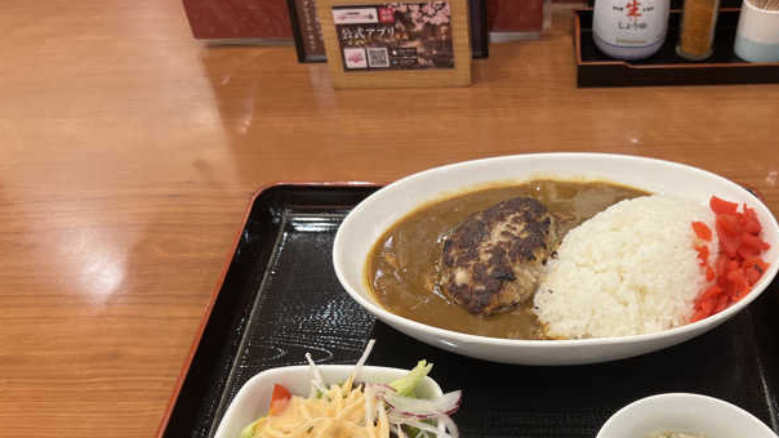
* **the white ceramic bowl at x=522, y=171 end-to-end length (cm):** 27
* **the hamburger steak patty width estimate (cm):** 8
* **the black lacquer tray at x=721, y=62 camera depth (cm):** 72
